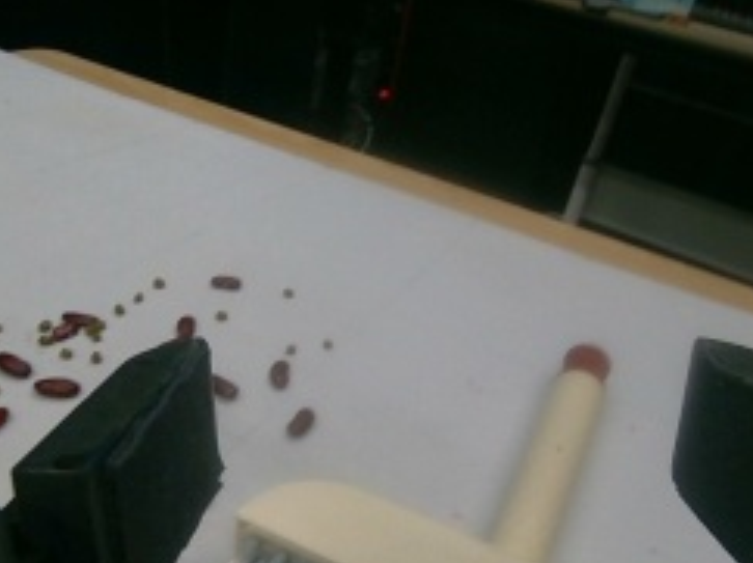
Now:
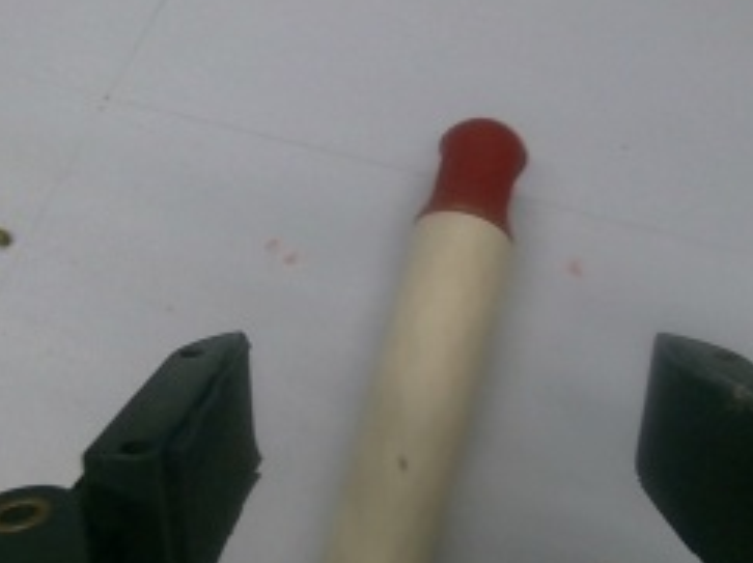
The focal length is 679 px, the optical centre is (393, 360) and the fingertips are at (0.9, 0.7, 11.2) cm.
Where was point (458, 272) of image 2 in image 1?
[581, 392]
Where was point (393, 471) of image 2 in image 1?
[553, 451]
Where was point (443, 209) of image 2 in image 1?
[573, 370]
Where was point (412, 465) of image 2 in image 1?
[564, 450]
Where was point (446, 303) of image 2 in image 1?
[574, 404]
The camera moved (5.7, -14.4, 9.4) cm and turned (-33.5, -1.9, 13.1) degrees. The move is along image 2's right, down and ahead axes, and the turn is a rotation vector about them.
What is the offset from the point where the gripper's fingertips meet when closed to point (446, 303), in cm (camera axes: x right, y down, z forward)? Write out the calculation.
Same point in image 1: (574, 404)
Lens distortion: small
Without the rotation = (574, 404) rotated by (33.5, 1.9, -13.1) degrees = (587, -85)
Shift in y = -85 - 303 = -388 px
Pixels from centre = -85 - 360 = -445 px
Depth = (focal length * move down - pixels from centre * move ahead) / shift = (679 * (-14.4) - (-445) * 9.4) / (-388) = (-9777.6 - (-4183)) / (-388) = -5594.6 / (-388) = 14.4 cm
Right of the camera = (x - centre x) * depth / focal length = (446 - 393) * 14.4 / 679 = 1.1 cm
Down from the camera = (y - centre y) * depth / focal length = (303 - 360) * 14.4 / 679 = -1.2 cm
From the fingertips = (right, down, depth) - fingertips = (1.1, -1.2, 14.4) - (0.9, 0.7, 11.2) = (0.2, -1.9, 3.2) cm
Between the fingers? no
